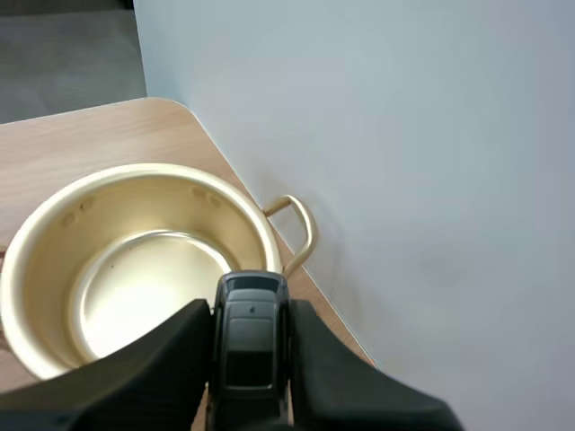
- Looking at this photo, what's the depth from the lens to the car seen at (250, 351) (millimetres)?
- About 100 millimetres
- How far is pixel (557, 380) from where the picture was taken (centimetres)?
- About 16.1 centimetres
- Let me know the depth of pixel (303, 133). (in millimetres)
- About 249 millimetres
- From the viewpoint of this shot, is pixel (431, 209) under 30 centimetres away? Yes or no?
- Yes
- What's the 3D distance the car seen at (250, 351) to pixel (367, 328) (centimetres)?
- About 19.6 centimetres
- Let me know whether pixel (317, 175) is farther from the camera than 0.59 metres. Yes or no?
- No
